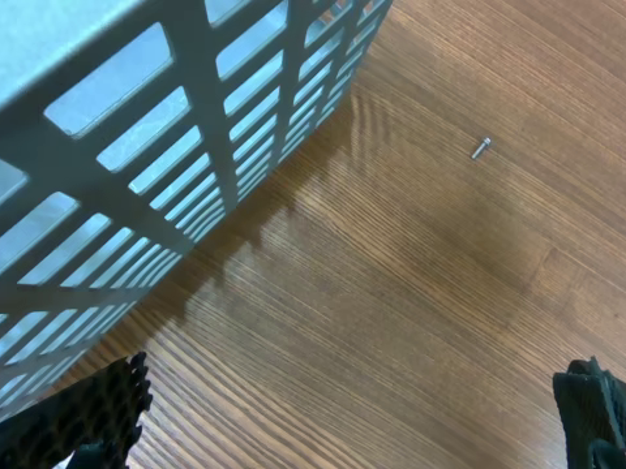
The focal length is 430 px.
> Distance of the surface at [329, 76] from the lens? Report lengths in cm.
20.2 cm
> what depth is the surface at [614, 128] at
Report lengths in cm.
35.9 cm
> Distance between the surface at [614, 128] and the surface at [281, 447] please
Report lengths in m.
0.389 m
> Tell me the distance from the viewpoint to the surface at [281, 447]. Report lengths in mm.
290 mm
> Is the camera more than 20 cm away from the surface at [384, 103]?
yep
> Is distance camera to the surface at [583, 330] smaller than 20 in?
yep
